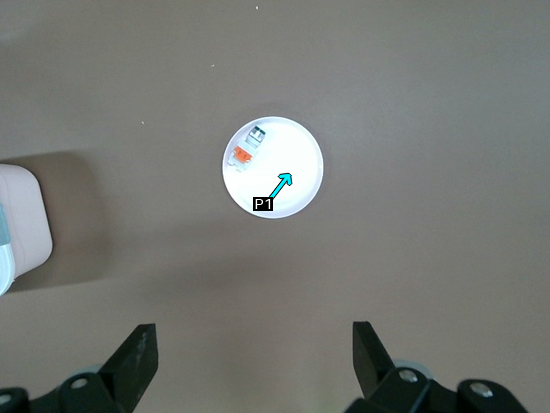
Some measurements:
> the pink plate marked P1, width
Around 18.5 cm.
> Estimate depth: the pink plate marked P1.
Around 62.5 cm.
